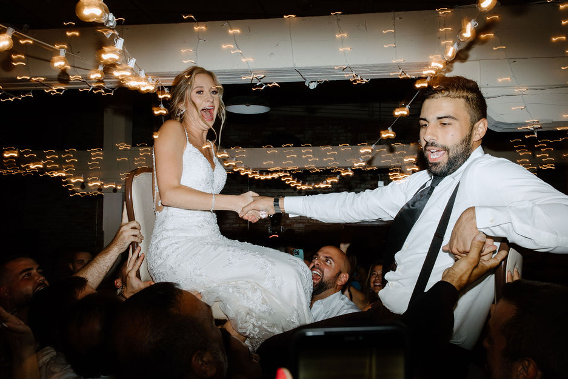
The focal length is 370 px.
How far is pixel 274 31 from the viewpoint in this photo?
3.28 meters

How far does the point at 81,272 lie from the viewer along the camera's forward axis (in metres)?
2.10

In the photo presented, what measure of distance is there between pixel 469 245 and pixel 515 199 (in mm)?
300

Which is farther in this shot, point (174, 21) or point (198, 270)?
point (174, 21)

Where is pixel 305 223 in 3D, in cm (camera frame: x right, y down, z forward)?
(52, 84, 917)

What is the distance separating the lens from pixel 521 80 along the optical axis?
3097mm

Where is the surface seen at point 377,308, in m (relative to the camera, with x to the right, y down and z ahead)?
(0.46, 0.58, 1.80)

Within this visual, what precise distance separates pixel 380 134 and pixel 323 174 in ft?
5.52

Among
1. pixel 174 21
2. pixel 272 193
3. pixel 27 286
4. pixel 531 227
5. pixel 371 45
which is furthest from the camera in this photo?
pixel 272 193

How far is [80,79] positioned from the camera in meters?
3.54

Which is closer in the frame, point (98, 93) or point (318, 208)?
point (318, 208)

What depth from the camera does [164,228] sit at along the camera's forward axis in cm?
199

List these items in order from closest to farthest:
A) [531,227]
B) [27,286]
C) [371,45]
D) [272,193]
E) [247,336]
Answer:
[531,227] → [247,336] → [27,286] → [371,45] → [272,193]

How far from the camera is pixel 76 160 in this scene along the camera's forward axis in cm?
770

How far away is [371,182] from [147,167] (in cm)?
743

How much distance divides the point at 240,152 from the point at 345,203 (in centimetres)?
591

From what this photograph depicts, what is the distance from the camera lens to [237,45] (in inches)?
131

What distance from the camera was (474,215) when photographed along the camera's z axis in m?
1.21

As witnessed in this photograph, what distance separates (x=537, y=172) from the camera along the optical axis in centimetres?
872

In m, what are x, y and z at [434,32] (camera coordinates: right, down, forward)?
(1.28, -1.33, 3.11)

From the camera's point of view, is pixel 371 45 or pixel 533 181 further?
pixel 371 45

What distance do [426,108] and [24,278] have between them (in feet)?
8.56

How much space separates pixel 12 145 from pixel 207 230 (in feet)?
32.7
